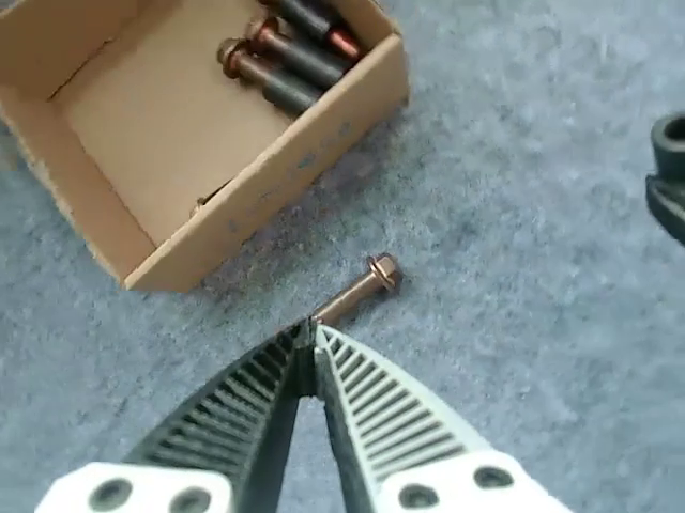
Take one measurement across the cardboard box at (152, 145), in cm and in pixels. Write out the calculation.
True size ≈ 15.3 cm
Edge pixels: (19, 145), (350, 145)
Size in pixels = 350 - 19 = 331 px
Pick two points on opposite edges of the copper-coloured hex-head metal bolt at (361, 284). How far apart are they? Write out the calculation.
True size ≈ 4.5 cm
Edge pixels: (316, 310), (397, 265)
Size in pixels = √((397 - 316)² + (310 - 265)²) = 93 px
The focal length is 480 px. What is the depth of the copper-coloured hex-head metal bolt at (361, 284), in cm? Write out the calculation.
Distance = focal length × true size / size in pixels = 480 × 4.5 / 93 = 23.2 cm
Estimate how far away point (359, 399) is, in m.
0.10
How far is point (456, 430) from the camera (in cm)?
8.8
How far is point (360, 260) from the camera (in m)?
0.23
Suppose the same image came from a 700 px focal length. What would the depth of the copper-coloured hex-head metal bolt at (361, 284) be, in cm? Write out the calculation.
Distance = focal length × true size / size in pixels = 700 × 4.5 / 93 = 33.9 cm
